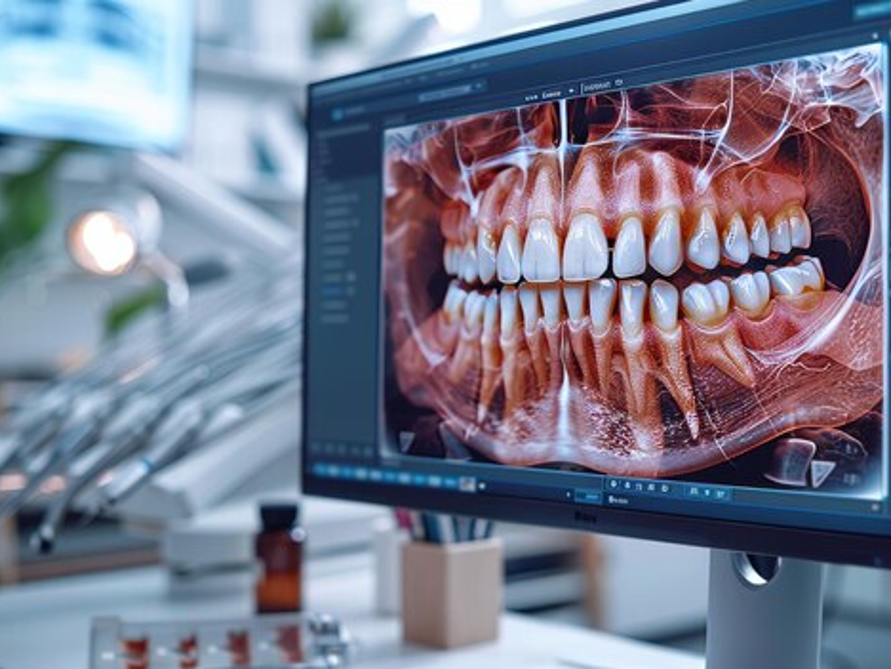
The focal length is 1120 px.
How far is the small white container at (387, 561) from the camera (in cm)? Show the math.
Edges: (390, 518), (381, 615)
True size ~ 9.1 cm
Apparent size = sqrt((390 - 381)**2 + (615 - 518)**2) = 97 px
Distance from the camera = focal length * true size / apparent size = 1120 * 9.1 / 97 = 105.1 cm
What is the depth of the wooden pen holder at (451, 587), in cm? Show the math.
Edges: (451, 543), (451, 649)
True size ~ 8.8 cm
Apparent size = 649 - 543 = 106 px
Distance from the camera = focal length * true size / apparent size = 1120 * 8.8 / 106 = 93.0 cm
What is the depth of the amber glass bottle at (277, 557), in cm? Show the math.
Edges: (280, 499), (279, 613)
True size ~ 10.0 cm
Apparent size = sqrt((280 - 279)**2 + (613 - 499)**2) = 114 px
Distance from the camera = focal length * true size / apparent size = 1120 * 10.0 / 114 = 98.2 cm
